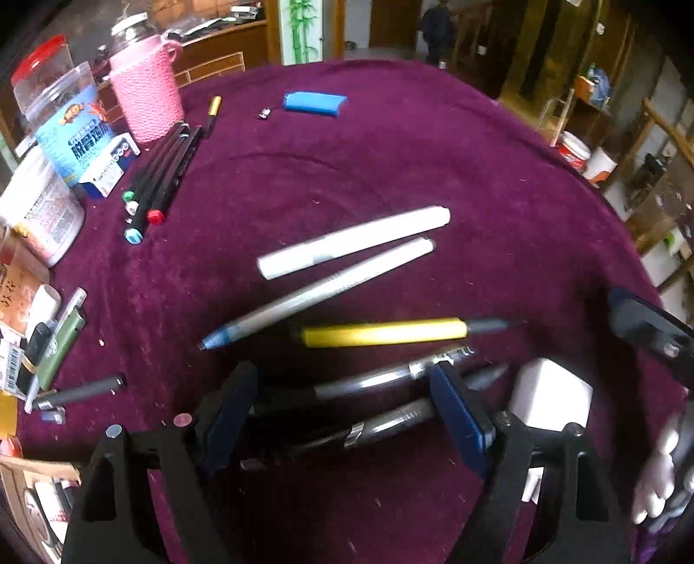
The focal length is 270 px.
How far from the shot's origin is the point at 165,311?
13.7 cm

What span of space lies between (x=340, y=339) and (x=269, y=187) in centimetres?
13.1

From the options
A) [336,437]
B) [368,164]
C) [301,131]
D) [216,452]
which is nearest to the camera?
[216,452]

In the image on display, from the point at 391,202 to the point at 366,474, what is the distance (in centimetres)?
17.2

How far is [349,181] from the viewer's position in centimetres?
19.3

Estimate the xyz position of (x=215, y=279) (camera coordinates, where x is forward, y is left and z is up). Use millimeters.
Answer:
(149, 79, 7)

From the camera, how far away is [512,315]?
0.145 m

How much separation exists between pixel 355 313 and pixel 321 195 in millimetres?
94

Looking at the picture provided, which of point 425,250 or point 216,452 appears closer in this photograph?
point 216,452

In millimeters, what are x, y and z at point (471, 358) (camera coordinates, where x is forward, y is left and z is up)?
(132, -69, -37)

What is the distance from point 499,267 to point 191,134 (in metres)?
0.318

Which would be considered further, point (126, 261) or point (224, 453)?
point (126, 261)

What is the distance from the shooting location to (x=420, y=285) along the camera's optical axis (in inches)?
6.00

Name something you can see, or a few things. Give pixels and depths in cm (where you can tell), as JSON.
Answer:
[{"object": "blue-tipped white pen", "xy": [320, 293], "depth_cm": 14.4}, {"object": "gold pen", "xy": [213, 109], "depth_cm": 25.4}, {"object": "blue battery pack", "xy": [314, 103], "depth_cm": 24.1}, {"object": "pink knitted cup", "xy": [147, 96]}, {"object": "white charger cube", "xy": [549, 399], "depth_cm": 9.5}, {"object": "yellow pen", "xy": [382, 332], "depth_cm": 13.3}]

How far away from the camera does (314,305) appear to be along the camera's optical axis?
5.67 inches

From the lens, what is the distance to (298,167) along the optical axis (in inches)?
7.87

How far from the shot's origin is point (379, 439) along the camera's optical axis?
106mm

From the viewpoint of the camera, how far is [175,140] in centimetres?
21.4
